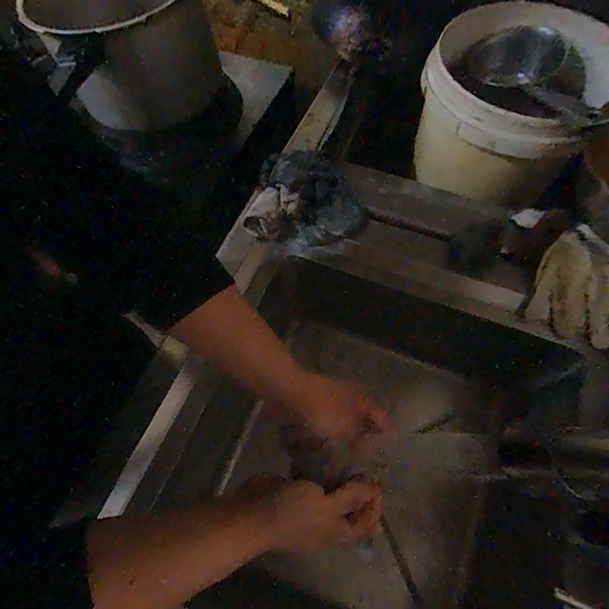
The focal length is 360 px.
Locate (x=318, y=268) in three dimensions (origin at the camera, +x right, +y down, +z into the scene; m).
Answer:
(0.021, -0.053, 0.523)

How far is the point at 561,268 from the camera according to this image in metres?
0.461

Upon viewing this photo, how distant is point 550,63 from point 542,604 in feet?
2.536

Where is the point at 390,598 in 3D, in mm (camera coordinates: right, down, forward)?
(93, 316, 384)

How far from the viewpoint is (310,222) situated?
515 millimetres

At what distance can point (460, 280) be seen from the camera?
492mm

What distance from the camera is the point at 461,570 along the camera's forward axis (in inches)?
15.41

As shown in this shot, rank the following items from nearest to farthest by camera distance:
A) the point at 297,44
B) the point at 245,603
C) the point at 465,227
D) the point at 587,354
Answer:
the point at 245,603, the point at 587,354, the point at 465,227, the point at 297,44

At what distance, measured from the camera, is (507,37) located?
0.609 m

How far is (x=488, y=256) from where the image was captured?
0.492 meters

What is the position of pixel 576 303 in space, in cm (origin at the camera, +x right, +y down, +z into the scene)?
(34.2, -0.2, 44.9)

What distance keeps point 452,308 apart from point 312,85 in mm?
878

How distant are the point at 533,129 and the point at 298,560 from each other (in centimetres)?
61.7

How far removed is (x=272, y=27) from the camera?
3.265 feet

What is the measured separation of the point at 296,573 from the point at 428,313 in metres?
0.349

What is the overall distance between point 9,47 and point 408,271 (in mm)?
572

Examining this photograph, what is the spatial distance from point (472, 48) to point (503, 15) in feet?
0.322

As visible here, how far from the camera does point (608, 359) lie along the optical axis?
41.3 cm

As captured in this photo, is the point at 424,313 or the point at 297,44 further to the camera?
the point at 297,44

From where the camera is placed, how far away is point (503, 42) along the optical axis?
2.032ft

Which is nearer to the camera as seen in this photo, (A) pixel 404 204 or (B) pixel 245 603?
(B) pixel 245 603

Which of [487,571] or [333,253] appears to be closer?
[487,571]

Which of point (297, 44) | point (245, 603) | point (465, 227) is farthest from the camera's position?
point (297, 44)
